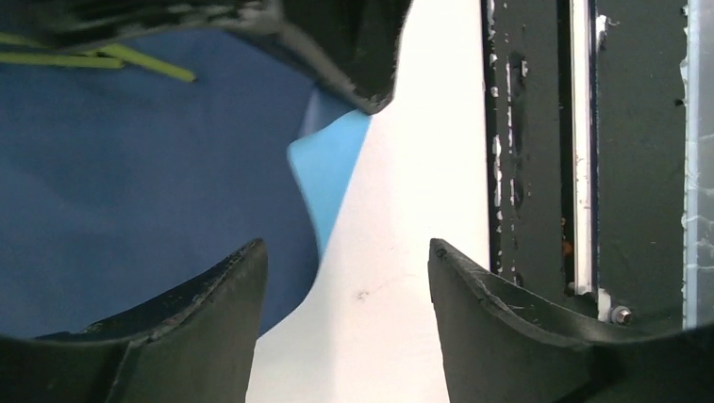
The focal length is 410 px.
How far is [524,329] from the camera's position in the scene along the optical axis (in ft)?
0.23

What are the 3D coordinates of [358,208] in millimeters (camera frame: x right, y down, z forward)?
(1, 4, 221)

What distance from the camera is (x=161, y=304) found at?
0.281ft

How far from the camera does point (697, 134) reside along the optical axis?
242 millimetres

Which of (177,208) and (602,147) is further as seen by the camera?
(602,147)

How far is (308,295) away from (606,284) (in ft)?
0.57

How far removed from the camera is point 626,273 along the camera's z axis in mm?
242

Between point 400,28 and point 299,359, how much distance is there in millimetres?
176

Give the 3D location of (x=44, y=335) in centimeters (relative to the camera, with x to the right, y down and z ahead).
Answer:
(-15.2, 6.6, 19.4)

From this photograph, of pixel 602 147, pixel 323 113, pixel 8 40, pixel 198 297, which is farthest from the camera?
pixel 602 147

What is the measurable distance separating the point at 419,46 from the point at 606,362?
200 millimetres

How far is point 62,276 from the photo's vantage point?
0.20 meters

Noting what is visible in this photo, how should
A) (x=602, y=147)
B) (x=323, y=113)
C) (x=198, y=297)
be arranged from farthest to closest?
(x=602, y=147) → (x=323, y=113) → (x=198, y=297)

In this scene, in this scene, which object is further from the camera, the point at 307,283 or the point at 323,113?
the point at 307,283

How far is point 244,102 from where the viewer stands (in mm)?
207

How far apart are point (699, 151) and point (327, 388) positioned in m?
0.26

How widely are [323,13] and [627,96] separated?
21.5 cm

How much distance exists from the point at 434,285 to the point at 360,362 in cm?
11.1

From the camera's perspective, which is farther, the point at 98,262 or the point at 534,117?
the point at 534,117

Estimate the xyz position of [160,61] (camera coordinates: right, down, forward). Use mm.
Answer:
(-96, -69, 196)

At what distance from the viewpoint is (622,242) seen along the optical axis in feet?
0.79

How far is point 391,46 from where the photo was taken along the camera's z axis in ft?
0.43

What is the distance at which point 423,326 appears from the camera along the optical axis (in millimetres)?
232
